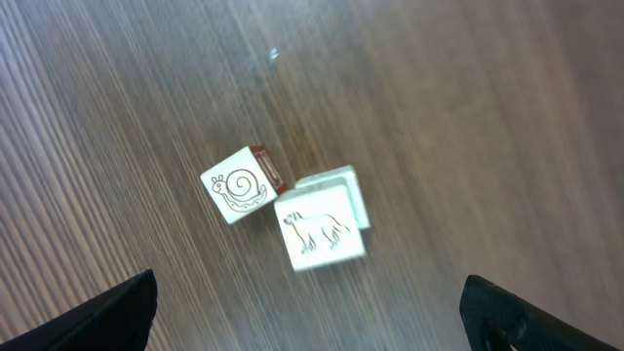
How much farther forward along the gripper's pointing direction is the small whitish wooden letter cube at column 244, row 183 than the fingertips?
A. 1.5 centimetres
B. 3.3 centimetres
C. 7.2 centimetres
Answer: C. 7.2 centimetres
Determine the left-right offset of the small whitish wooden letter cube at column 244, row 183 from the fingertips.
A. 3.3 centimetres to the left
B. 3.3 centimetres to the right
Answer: A. 3.3 centimetres to the left
